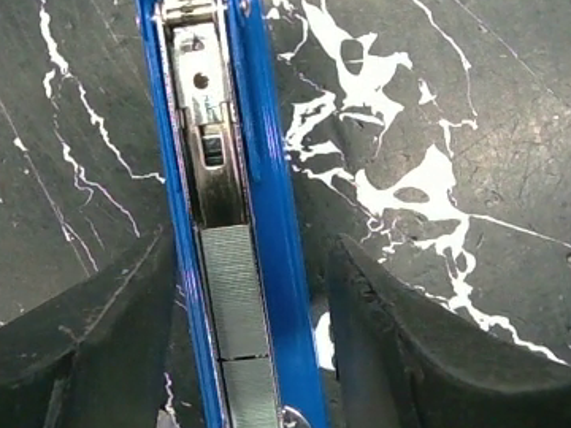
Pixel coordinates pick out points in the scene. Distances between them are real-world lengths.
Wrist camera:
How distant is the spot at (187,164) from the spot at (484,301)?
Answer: The distance separating the spot at (484,301) and the spot at (187,164) is roughly 3.9 inches.
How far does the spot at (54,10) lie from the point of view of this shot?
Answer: The distance from the camera to the spot at (54,10) is 6.4 inches.
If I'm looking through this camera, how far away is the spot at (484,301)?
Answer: The estimated depth of the spot at (484,301) from the camera is 7.4 inches.
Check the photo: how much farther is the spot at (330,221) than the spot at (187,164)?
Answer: The spot at (330,221) sits deeper in the scene than the spot at (187,164), by 1.4 inches.
